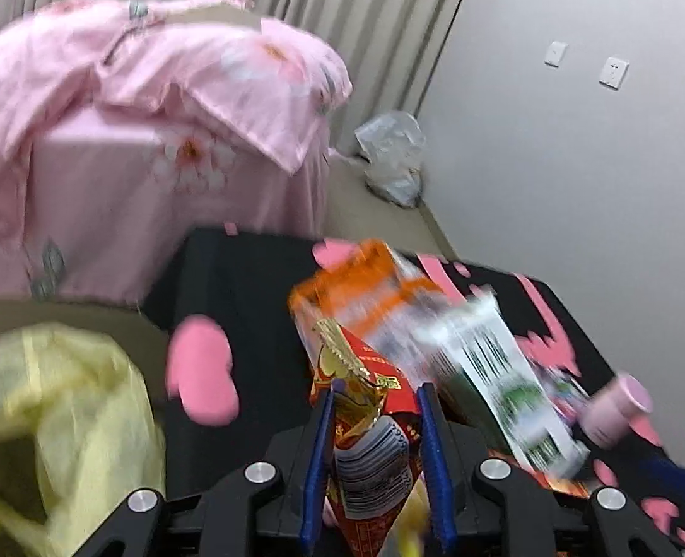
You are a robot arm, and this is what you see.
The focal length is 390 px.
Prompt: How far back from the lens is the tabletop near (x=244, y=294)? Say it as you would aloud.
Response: Thirty-three centimetres.

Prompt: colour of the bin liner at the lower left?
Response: It's pale yellow.

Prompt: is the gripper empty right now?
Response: No, it's holding a shiny red and gold packet.

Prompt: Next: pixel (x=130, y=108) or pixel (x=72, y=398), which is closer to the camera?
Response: Pixel (x=72, y=398).

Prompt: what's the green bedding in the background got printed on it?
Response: The bedding is pink rather than green, and it has a flower print.

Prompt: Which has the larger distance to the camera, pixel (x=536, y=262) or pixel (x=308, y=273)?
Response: Pixel (x=536, y=262).

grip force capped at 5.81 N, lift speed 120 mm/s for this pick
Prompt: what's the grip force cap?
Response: The grip force cap is 5.81 N.

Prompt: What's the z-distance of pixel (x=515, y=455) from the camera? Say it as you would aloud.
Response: Twenty-three centimetres.

